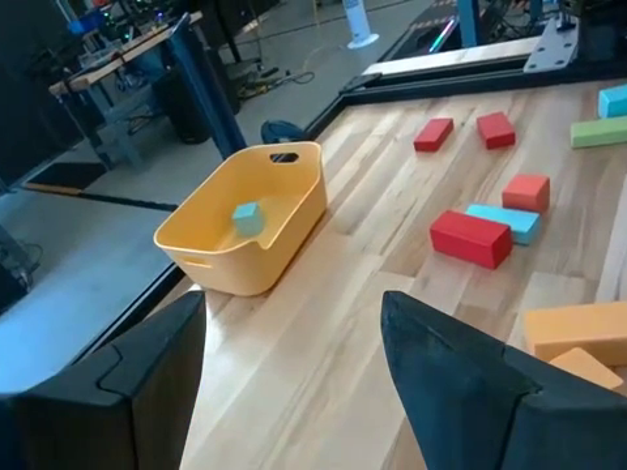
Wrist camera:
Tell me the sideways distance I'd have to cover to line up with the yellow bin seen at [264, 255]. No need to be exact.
Left by 7 mm.
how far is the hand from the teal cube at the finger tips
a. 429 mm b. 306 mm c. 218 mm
a
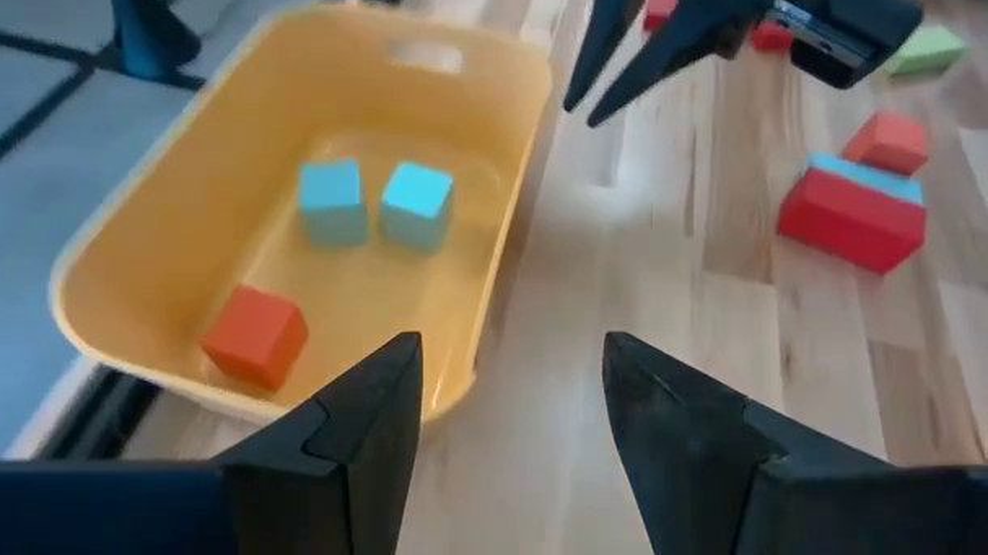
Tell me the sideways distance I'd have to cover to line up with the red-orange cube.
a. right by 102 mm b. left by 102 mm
b
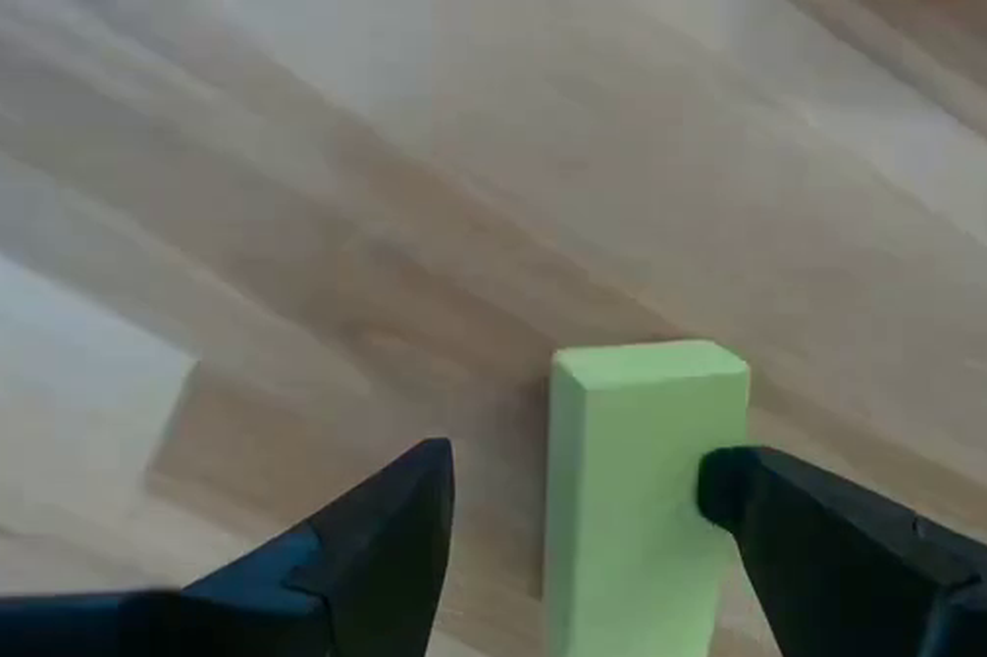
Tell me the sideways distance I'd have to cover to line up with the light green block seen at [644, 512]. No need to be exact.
Right by 7 mm.
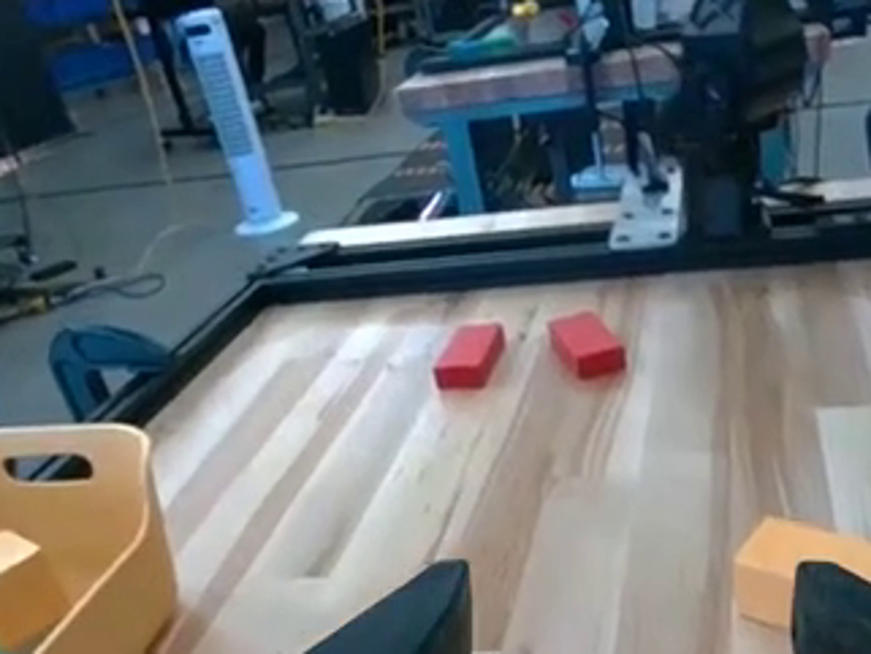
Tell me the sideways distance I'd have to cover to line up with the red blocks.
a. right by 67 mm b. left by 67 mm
b
